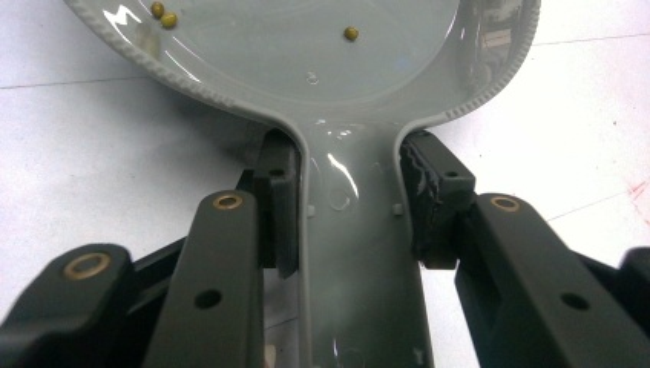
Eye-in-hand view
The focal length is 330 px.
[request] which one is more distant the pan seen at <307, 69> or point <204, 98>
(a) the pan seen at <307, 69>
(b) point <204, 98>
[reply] a
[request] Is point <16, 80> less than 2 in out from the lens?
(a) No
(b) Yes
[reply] a
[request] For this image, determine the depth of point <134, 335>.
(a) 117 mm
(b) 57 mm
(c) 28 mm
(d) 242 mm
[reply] b
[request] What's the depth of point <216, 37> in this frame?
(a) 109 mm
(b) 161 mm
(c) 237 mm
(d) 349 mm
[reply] a
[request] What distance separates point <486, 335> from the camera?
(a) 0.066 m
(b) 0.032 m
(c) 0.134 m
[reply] a
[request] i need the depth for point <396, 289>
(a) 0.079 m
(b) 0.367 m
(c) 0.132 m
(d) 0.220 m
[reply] a
